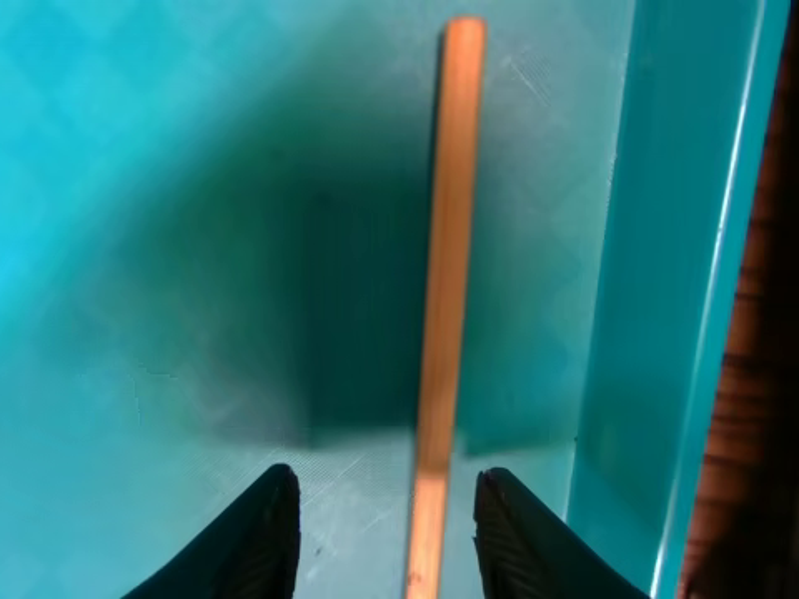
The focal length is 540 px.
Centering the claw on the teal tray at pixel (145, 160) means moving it 4.3 centimeters to the left and 5.3 centimeters up.
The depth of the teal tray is 9.7 centimeters.
